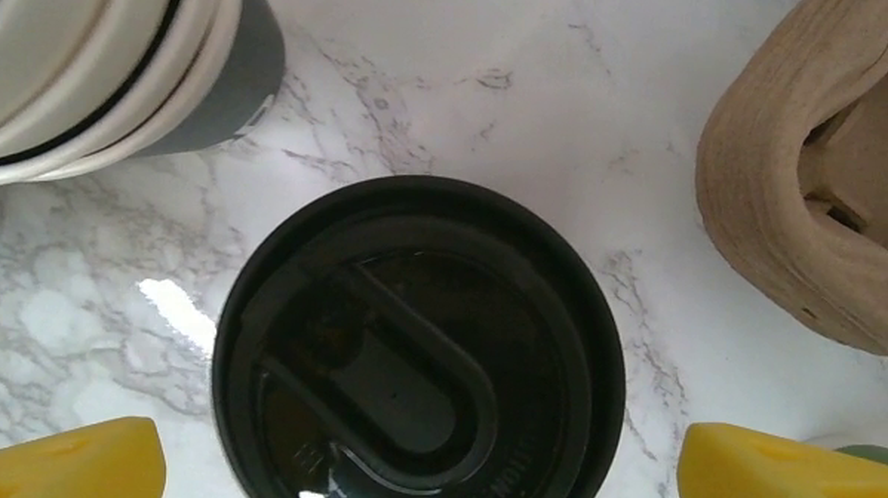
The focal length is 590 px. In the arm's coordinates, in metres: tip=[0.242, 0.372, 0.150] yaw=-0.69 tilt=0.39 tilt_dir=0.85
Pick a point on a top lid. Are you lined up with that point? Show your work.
Top lid: pixel (418, 405)
Where the gripper would land: (420, 407)
Gap right in the picture ≈ 0.000 m
Gap up in the picture ≈ 0.000 m
Picture right, in the arm's axes = (cos(yaw), sin(yaw)) = (cos(-0.69), sin(-0.69)) = (0.771, -0.637)
Picture up, in the arm's axes = (-sin(yaw), cos(yaw)) = (0.637, 0.771)
Move = gap right * picture right + gap up * picture up = 0.000 * (0.771, -0.637) + 0.000 * (0.637, 0.771) = (0.000, 0.000) m
Goal = tip + move = (0.242, 0.372) + (0.000, 0.000) = (0.242, 0.372) m
Length of the move = sqrt(0.000^2 + 0.000^2) = 0.000 m
Lined up (within 0.02 m)? 0.000 < 0.02, so yes
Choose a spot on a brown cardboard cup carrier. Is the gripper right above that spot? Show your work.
Brown cardboard cup carrier: pixel (811, 160)
Where the gripper would land: (420, 407)
Gap right in the picture ≈ 0.124 m
Gap up in the picture ≈ 0.053 m
Picture right, in the arm's axes = (cos(yaw), sin(yaw)) = (cos(-0.69), sin(-0.69)) = (0.771, -0.637)
Picture up, in the arm's axes = (-sin(yaw), cos(yaw)) = (0.637, 0.771)
Move = gap right * picture right + gap up * picture up = 0.124 * (0.771, -0.637) + 0.053 * (0.637, 0.771) = (0.129, -0.038) m
Goal = tip + move = (0.242, 0.372) + (0.129, -0.038) = (0.371, 0.334) m
Length of the move = sqrt(0.129^2 + (-0.038)^2) = 0.134 m
Lined up (within 0.02 m)? 0.134 >= 0.02, so no
